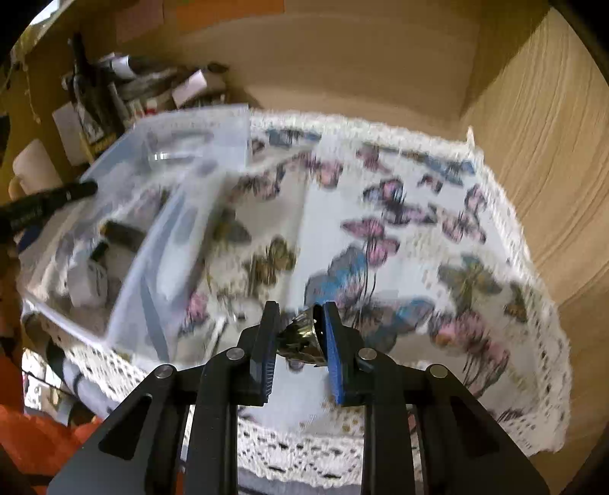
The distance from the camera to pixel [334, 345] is 80 mm.
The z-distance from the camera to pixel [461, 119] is 286 mm.
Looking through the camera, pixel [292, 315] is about 162 mm away.
